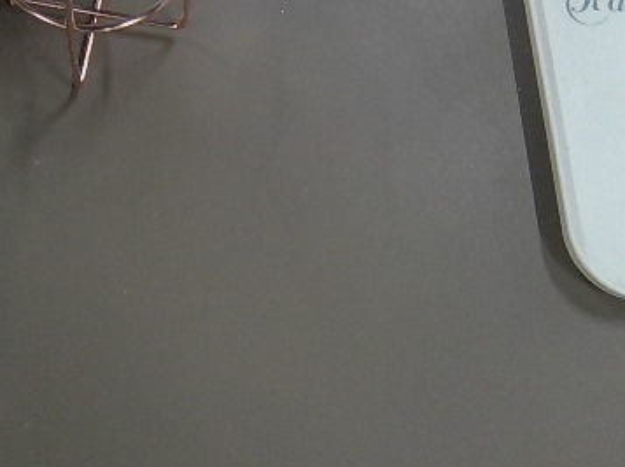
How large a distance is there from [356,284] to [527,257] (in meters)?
0.089

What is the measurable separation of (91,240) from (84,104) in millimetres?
69

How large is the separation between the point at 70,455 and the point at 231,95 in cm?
18.6

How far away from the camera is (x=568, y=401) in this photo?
397 millimetres

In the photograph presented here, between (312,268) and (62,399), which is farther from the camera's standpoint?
(312,268)

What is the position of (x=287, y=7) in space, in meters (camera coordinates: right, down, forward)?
(-0.013, -0.119, 0.426)

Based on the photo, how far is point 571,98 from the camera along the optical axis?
1.461 ft

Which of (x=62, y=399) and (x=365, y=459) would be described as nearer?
(x=62, y=399)

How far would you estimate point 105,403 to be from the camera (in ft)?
1.149

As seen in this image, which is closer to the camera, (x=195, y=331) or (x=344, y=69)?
(x=195, y=331)

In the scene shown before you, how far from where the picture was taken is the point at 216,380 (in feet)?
1.192

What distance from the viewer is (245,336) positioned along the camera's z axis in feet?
1.221

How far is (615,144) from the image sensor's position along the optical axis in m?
0.443

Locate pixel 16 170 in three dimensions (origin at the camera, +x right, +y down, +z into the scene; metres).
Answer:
(-0.138, -0.029, 0.370)

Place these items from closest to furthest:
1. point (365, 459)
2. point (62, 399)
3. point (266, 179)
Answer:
1. point (62, 399)
2. point (365, 459)
3. point (266, 179)

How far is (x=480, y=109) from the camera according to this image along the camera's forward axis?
433 millimetres

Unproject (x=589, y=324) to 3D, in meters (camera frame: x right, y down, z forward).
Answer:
(0.133, 0.044, 0.411)

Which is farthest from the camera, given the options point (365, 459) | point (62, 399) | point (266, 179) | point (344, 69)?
point (344, 69)

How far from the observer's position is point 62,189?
14.65 inches

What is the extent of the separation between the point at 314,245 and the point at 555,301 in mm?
122

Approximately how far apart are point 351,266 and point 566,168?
128mm

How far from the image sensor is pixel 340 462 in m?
0.366

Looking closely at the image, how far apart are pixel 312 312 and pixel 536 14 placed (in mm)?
208
